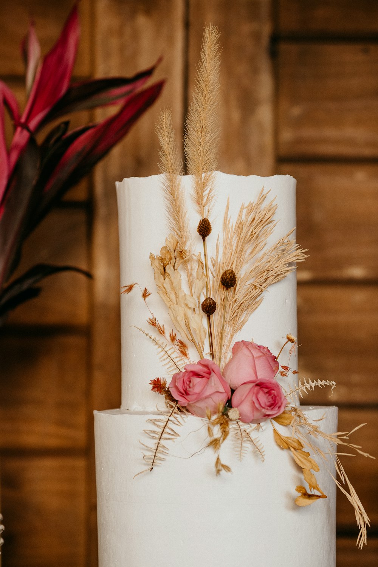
<question>What distance separates the white cake top tier at <153, 238> from the camera? Give it in cm.</question>
<answer>75.2</answer>
<question>distance from camera to the dark red plant leaf at <47, 84>? Give it in cm.</question>
<answer>80.6</answer>
<question>Which of the dried wheat stalk at <204, 124> and the surface at <75, 343> is at the front, depth-wise?</question>
<answer>dried wheat stalk at <204, 124></answer>
<question>From this vantage point, how far off is the dried floral arrangement? Give it in cm.</question>
<answer>72.2</answer>
<question>How far from the camera would you say the surface at <234, 330> is? Give it in cm.</question>
<answer>73.0</answer>
<question>Could you estimate how far the surface at <8, 161> is from the camera? Give it in cm.</question>
<answer>80.5</answer>
<question>Looking at this photo, what's the depth of the surface at <145, 445>? Give it in cm.</question>
<answer>70.7</answer>
